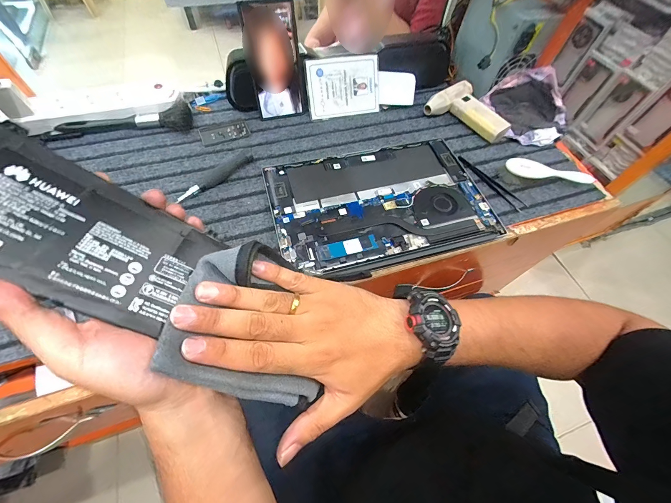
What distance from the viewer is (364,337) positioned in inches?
9.18

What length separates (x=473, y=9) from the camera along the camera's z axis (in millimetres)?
547

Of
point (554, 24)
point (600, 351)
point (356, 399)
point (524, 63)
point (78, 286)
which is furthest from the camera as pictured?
point (524, 63)

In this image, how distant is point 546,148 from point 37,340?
27.71 inches

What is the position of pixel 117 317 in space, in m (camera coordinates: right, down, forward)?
(-0.135, 0.041, 0.182)

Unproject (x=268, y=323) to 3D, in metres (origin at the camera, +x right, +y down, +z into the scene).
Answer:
(-0.048, 0.052, 0.211)

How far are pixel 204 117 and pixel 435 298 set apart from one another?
1.674ft

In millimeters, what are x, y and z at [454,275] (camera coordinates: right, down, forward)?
(215, 43, 529)

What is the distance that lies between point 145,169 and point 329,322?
420 millimetres

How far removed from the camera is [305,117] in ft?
1.78

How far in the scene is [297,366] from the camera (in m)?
0.21

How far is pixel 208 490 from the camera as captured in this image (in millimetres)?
206

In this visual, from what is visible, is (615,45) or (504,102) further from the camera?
(615,45)

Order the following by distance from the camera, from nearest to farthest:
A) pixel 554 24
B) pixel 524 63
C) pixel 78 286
pixel 78 286 < pixel 554 24 < pixel 524 63

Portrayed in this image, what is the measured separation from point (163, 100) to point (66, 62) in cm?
220.7

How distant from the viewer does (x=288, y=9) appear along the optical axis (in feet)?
1.44

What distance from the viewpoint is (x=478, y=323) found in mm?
264

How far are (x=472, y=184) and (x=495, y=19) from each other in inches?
10.92

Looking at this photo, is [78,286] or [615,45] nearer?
[78,286]

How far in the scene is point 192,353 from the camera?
0.608ft

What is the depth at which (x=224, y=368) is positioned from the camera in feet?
0.63

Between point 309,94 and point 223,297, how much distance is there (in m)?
0.45

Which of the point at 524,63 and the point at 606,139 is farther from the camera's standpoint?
the point at 606,139
